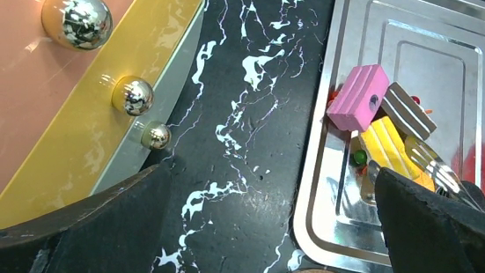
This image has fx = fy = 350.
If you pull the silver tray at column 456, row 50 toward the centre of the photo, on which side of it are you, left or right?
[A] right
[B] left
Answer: B
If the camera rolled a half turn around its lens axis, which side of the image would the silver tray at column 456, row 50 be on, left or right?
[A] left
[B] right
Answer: A
